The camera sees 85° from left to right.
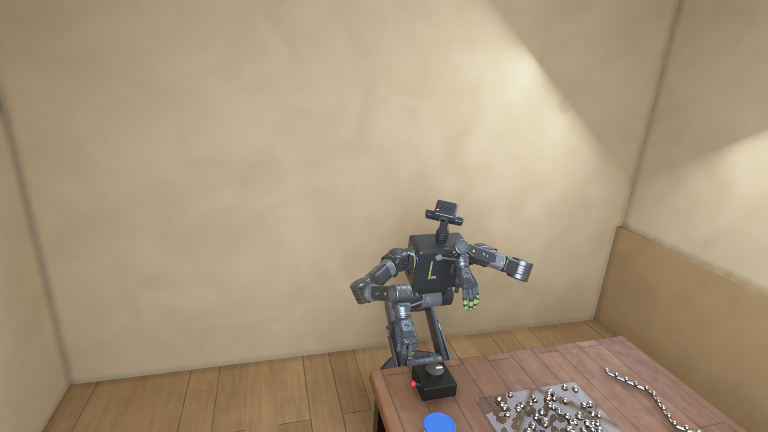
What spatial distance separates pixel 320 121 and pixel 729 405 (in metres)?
2.976

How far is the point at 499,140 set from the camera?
280.1 cm

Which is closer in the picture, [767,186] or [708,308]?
[767,186]

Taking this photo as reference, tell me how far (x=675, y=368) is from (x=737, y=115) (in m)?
1.679

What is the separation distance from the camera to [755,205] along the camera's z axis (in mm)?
2411

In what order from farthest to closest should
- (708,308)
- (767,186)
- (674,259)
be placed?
1. (674,259)
2. (708,308)
3. (767,186)

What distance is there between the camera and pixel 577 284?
3418mm

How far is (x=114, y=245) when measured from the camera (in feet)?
7.848

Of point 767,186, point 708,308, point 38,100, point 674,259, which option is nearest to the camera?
point 38,100

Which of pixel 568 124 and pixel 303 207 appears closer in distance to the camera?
pixel 303 207

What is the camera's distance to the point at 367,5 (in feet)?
7.597

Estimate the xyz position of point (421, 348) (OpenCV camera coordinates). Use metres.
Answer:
(0.276, 0.974, 3.110)

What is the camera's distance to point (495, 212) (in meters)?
2.982

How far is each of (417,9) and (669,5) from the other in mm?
1757

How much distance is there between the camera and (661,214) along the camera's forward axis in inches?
117.77

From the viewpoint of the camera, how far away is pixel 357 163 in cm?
260.1

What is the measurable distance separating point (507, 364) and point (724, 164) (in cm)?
194.1

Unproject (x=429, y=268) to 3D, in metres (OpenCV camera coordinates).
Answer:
(0.224, 0.258, 2.078)

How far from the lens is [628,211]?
3265 mm

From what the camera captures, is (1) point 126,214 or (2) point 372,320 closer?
(1) point 126,214

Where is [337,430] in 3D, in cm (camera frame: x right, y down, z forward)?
(-26.1, 120.5, 237.6)

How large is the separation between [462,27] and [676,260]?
2.089 metres

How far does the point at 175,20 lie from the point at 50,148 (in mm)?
913
